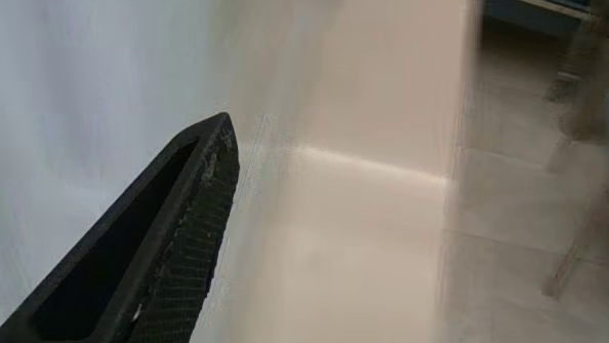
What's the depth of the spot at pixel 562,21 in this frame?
The spot at pixel 562,21 appears at a camera distance of 74.4 inches.

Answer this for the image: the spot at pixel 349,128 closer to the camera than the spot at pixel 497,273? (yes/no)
yes

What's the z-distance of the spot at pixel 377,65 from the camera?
The spot at pixel 377,65 sits 22.1 inches from the camera.

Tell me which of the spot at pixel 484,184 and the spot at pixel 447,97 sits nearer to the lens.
Of the spot at pixel 484,184 and the spot at pixel 447,97, the shallower in depth is the spot at pixel 447,97.

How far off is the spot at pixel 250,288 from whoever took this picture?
From the look of it, the spot at pixel 250,288 is 15.3 inches from the camera.

